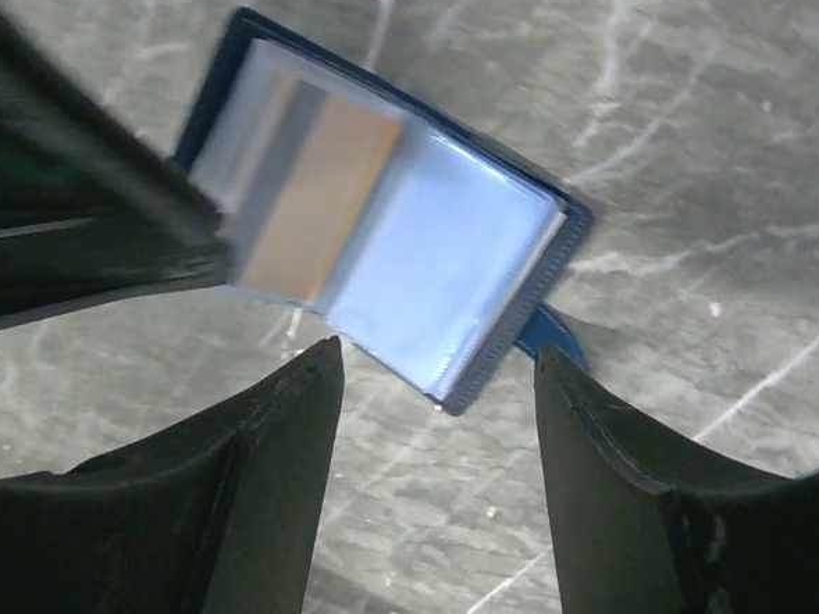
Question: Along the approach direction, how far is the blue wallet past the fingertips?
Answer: Around 9.4 cm

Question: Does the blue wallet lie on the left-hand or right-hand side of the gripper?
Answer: Left

